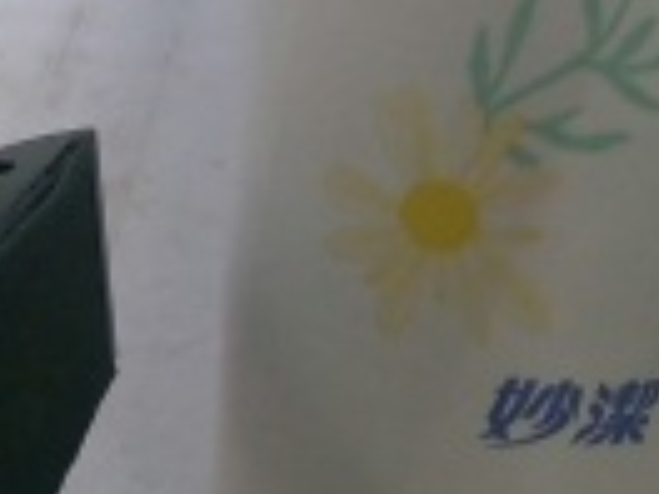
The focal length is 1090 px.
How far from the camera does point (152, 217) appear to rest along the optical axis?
221 mm

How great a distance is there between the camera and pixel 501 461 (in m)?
0.089

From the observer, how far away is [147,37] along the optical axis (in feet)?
0.802

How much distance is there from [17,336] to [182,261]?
0.127m

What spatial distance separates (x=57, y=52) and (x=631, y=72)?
0.605ft

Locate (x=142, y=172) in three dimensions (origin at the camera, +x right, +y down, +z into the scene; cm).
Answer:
(-3.8, -1.6, 22.7)

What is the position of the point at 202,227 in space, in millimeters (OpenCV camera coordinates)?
(-25, -4, 221)

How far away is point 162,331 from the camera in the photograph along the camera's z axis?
209 millimetres

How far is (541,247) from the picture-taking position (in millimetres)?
84

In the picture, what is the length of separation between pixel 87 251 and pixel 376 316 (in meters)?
0.035

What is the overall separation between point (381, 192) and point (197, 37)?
0.554 ft

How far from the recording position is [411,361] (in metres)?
0.088

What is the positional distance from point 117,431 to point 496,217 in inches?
5.16

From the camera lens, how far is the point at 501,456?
0.291 ft

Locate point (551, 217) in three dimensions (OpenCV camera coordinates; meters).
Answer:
(0.017, -0.002, 0.083)

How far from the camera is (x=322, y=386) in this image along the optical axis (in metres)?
0.092

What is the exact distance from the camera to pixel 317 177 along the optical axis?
0.088 meters
